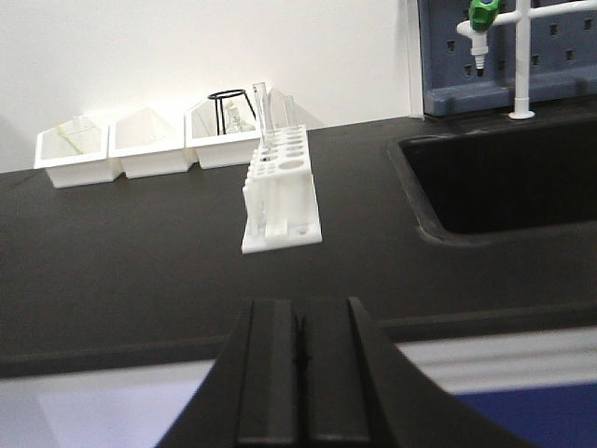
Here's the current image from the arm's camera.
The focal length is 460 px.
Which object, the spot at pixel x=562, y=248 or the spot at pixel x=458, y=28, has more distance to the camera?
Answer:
the spot at pixel x=458, y=28
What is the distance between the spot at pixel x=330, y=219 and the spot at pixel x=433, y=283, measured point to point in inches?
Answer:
7.7 inches
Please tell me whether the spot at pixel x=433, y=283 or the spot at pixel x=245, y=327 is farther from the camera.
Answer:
the spot at pixel x=433, y=283
